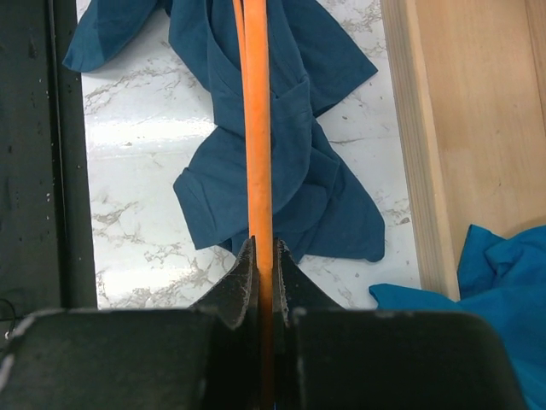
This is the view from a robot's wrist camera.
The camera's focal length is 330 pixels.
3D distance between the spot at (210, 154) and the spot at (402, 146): 265 millimetres
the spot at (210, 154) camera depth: 309 millimetres
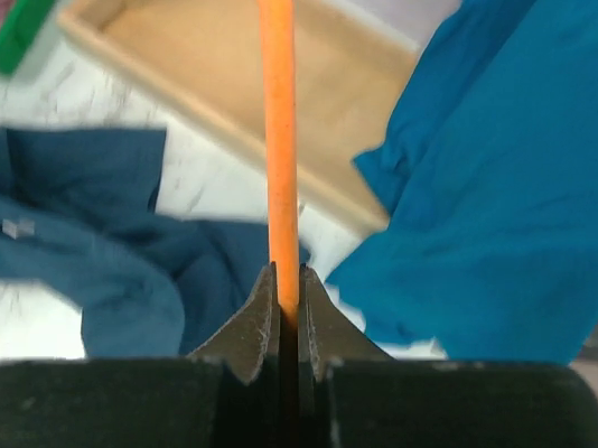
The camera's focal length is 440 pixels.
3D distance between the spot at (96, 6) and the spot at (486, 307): 584 millimetres
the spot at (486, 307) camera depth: 238 millimetres
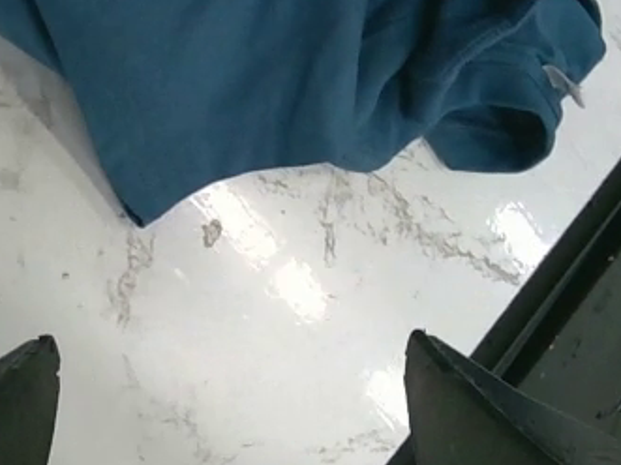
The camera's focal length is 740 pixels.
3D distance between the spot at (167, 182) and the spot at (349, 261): 92 millimetres
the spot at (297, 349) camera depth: 310 millimetres
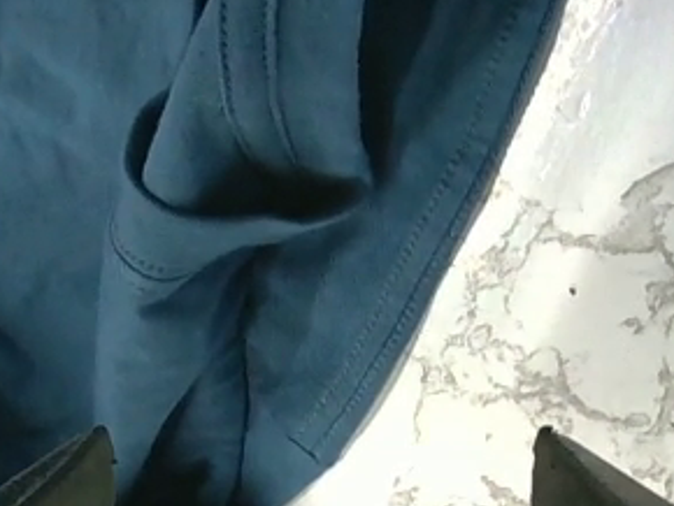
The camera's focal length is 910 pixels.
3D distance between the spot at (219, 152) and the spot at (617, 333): 90 millimetres
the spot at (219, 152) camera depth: 183 millimetres
